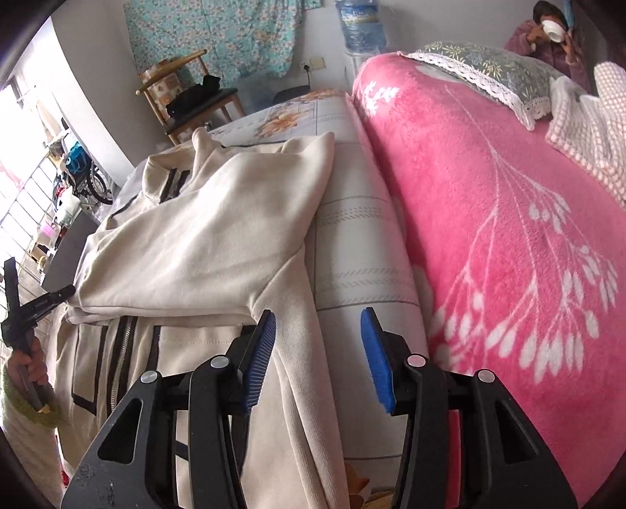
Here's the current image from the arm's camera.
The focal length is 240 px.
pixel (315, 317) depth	0.148 m
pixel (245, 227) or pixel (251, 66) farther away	pixel (251, 66)
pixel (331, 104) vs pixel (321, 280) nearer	pixel (321, 280)
